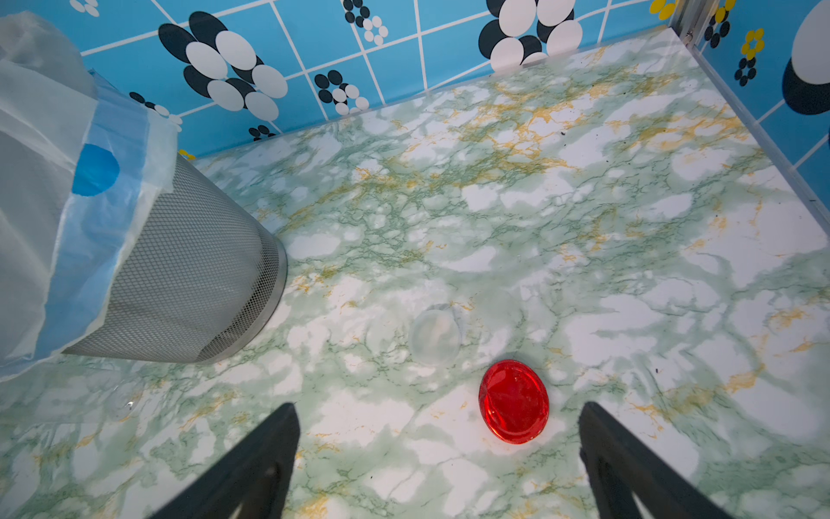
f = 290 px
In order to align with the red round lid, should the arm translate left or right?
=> right
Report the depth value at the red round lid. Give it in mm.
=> 263 mm
